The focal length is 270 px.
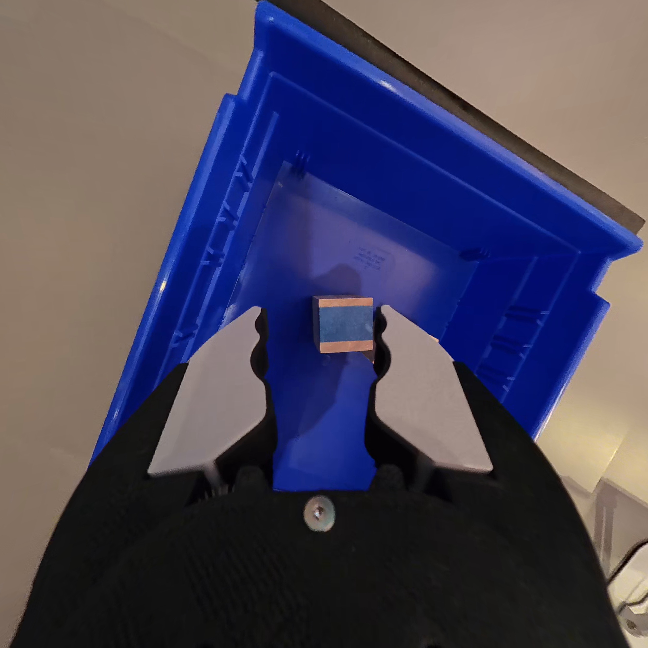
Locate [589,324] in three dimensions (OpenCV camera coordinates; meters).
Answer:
(0.146, 0.000, 0.149)

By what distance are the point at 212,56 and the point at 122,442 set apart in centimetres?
24.6

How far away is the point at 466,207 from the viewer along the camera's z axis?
17.1cm

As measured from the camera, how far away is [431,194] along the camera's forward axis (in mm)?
171

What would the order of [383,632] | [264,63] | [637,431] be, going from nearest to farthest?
[383,632] → [264,63] → [637,431]

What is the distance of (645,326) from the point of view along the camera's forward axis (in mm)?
280

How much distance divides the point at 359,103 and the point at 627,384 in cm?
38.7

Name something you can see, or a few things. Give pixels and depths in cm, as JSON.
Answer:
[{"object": "tabletop", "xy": [105, 175], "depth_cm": 19.0}]

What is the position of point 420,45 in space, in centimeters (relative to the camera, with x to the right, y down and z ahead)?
(7.3, -20.9, 20.4)

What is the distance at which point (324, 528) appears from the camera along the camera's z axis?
5.0cm

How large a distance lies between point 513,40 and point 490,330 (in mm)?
228

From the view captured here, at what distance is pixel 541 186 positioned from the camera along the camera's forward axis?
0.131m

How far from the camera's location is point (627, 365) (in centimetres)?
28.6

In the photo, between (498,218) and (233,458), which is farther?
(498,218)

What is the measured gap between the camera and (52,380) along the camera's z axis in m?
0.208

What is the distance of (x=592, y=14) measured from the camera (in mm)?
218

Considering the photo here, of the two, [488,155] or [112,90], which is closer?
[488,155]

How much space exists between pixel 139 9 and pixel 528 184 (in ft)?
0.859
